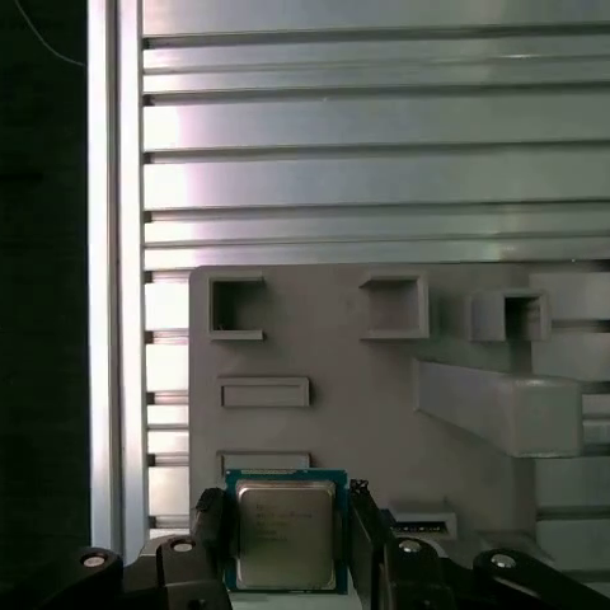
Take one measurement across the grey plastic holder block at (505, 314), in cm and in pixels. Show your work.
Actual size ≈ 4.7 cm
Opposite edges: (467, 316), (549, 313)
Apparent size = √((549 - 467)² + (316 - 313)²) = 82 px
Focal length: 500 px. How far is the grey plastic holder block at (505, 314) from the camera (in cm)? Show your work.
Distance from the camera = focal length × actual size / apparent size = 500 × 4.7 / 82 = 28.7 cm
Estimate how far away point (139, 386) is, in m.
0.329
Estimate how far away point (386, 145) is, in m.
0.333
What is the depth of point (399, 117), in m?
0.333
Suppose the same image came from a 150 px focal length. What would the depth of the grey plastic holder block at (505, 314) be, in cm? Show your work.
Distance from the camera = focal length × actual size / apparent size = 150 × 4.7 / 82 = 8.6 cm
